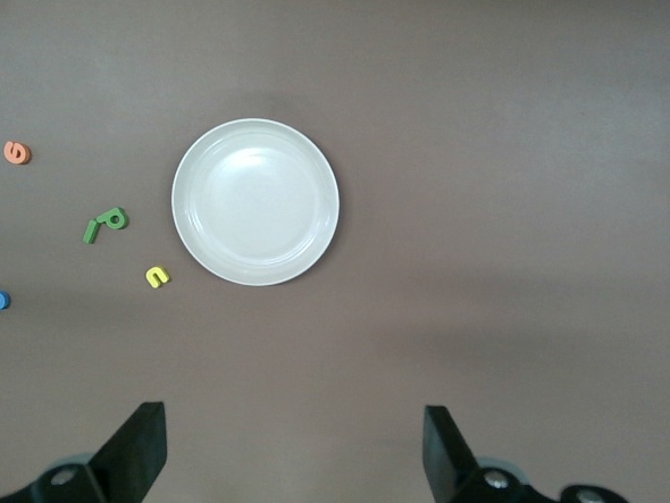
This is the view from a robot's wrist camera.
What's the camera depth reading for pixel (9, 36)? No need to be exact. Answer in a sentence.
It's about 505 millimeters away.
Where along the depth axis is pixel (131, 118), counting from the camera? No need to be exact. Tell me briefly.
Somewhere near 524 millimeters.
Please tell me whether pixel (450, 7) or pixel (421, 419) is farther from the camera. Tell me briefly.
Pixel (421, 419), by depth.
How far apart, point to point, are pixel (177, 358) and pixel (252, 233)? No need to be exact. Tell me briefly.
Just about 200 millimeters.
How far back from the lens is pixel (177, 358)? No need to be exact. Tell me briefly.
Approximately 581 millimeters.
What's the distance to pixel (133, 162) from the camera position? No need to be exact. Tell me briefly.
534 millimeters or so.
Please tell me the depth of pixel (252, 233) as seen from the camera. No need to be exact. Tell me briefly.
Looks like 546 millimeters.
